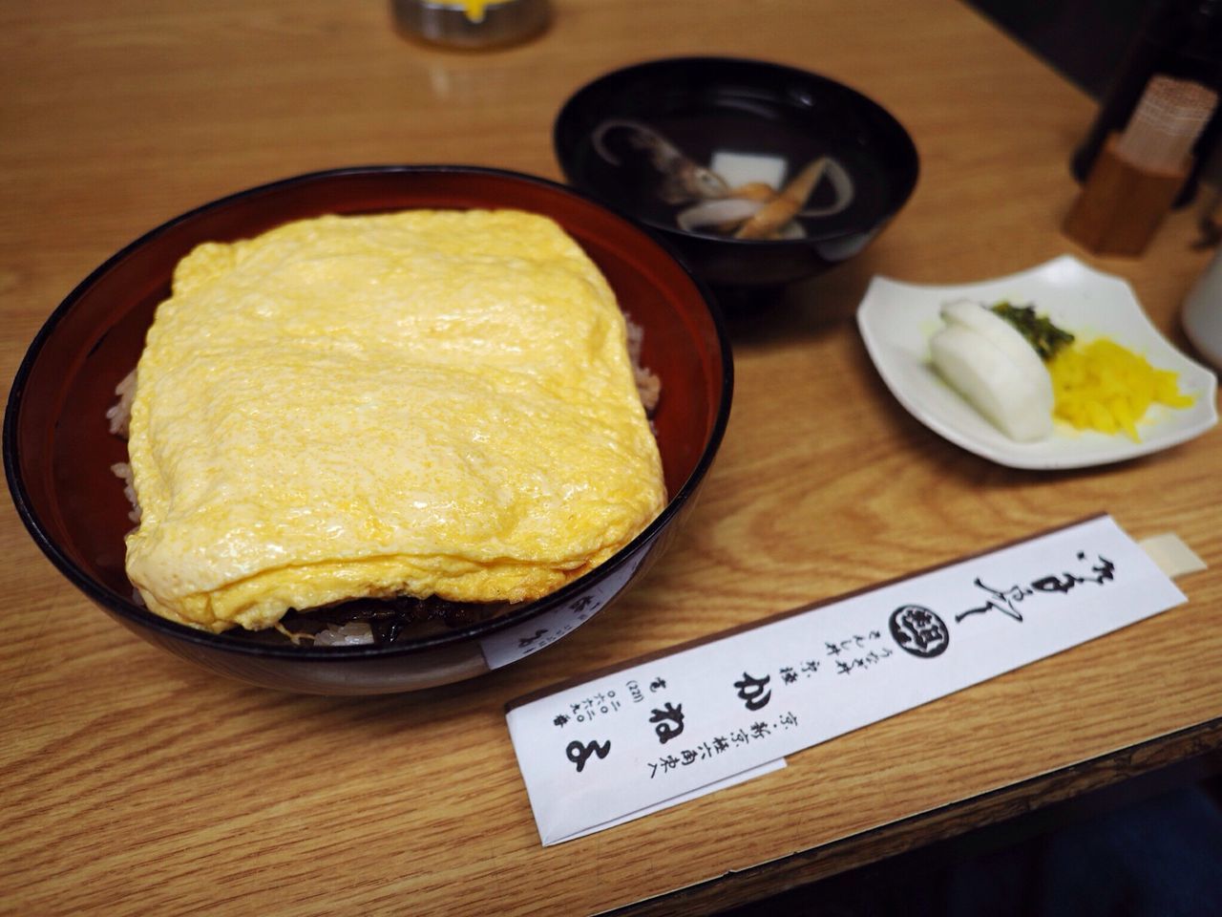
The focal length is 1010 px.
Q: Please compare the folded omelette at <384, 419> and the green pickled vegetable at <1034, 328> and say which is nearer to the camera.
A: the folded omelette
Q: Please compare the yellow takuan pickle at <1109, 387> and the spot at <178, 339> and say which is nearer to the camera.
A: the spot at <178, 339>
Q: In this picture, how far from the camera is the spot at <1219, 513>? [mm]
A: 311 millimetres
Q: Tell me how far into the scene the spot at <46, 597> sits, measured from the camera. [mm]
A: 267 millimetres
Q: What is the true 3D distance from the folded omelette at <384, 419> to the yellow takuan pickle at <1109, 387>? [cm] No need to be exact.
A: 23 centimetres
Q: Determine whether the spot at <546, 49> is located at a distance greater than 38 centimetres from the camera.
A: yes
